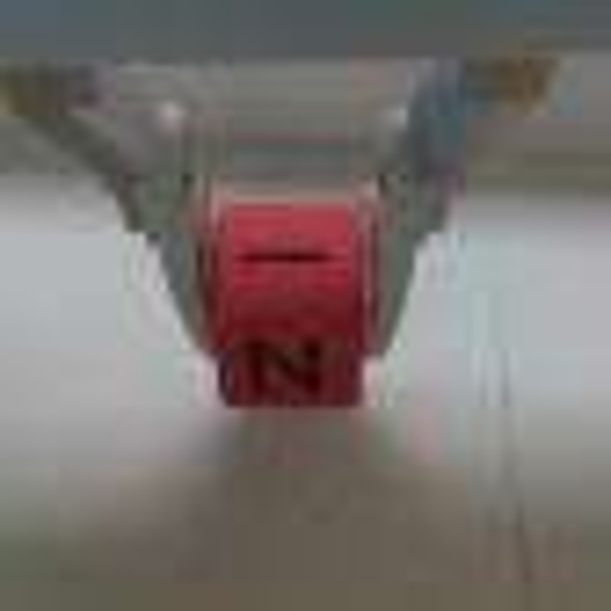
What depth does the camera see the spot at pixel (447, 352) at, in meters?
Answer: ~0.231 m.
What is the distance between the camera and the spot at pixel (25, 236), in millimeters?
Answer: ~257 mm.
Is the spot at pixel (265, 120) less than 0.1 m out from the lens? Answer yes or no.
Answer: No.
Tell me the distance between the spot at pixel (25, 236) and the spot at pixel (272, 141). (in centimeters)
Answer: ~9.5 cm.
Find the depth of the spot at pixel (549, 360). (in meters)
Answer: ~0.229 m.
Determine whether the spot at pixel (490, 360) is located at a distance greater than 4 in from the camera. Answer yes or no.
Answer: Yes.
